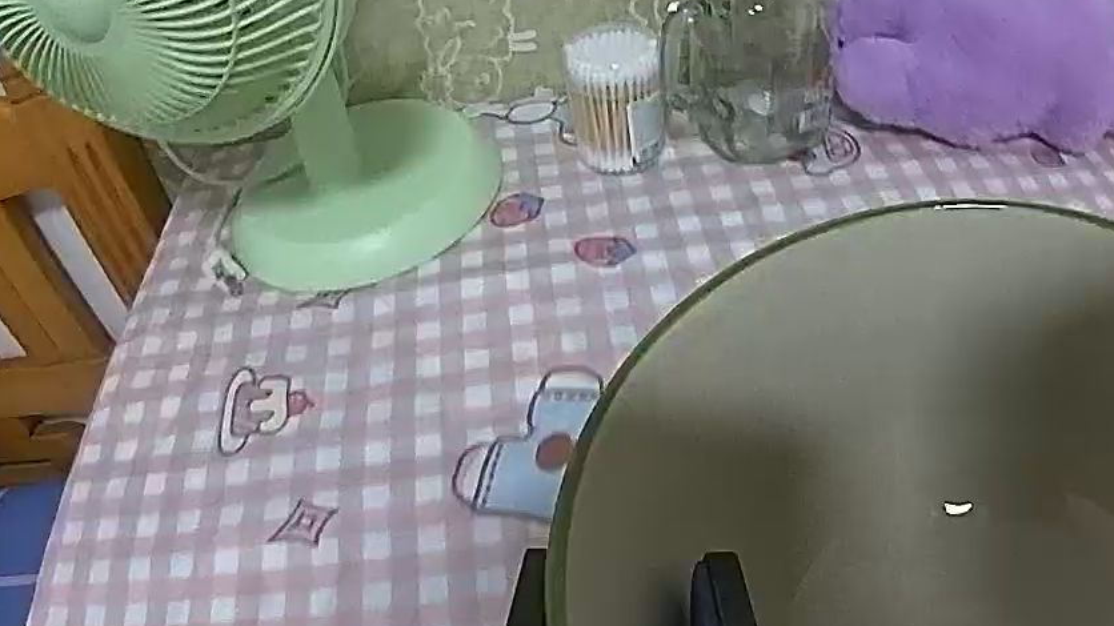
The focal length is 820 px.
**With respect to the picture, does the green desk fan head down or up to reach the large olive-green bowl @ x=964, y=497?**
Down.

**Up or down in the image: which way must the large olive-green bowl @ x=964, y=497 move to reach the cotton-swab tub @ x=613, y=97?**
Up.

**If the robot picked up the green desk fan, would it need to carry it left or right to reach the large olive-green bowl @ x=964, y=497?**
Right.

**Answer right or left: where is the purple plush relative to the cotton-swab tub @ x=613, y=97 in the photo?**
Right.

**Tell me whether the green desk fan has to head closer to the camera or farther from the camera to reach the cotton-swab tub @ x=613, y=97.**
Farther.

